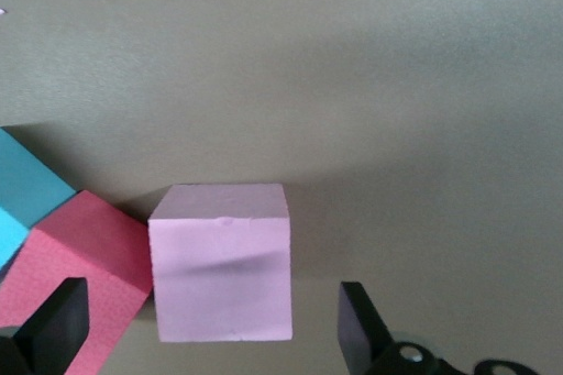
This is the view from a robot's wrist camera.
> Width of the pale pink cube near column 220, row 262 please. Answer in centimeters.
6.2
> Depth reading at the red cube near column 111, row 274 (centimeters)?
19.4
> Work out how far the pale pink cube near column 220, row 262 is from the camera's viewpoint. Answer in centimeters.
19.1
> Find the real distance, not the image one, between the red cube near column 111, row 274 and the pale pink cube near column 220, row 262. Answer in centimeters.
5.0
